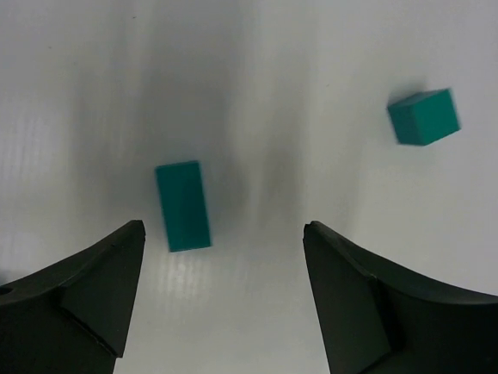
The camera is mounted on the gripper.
If this image had been mistakenly mirrored left-to-right, on which side of the cube at (424,115) would the bar block at (183,205) appear, left or right?
=> right
Sweeping a ruler's edge bottom-to-top across the picture, which object does it meet first, the bar block at (183,205) or the cube at (424,115)?
=> the bar block
Approaching the bar block at (183,205) to sweep it over to the cube at (424,115): come at it from the right or left, in camera terms?
=> left
